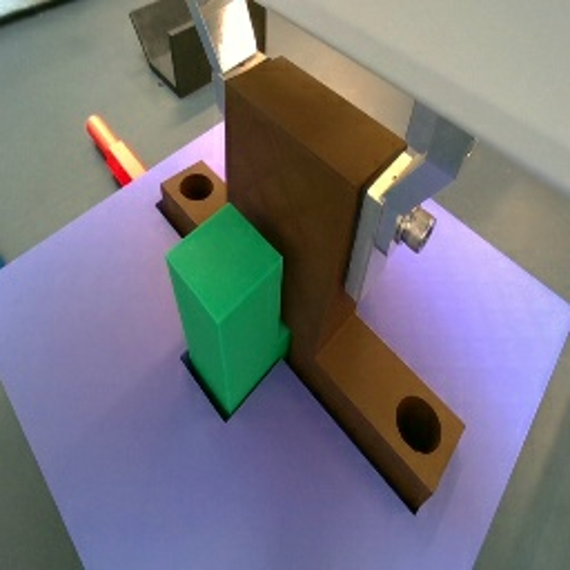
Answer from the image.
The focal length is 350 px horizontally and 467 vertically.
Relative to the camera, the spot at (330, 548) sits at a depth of 13.1 cm.
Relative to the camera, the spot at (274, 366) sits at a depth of 16.5 cm.
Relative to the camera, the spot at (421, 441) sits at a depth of 16.5 cm.
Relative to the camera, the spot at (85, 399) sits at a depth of 15.3 cm.
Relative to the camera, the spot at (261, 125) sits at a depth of 12.8 cm.
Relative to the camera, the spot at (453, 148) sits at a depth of 9.1 cm.
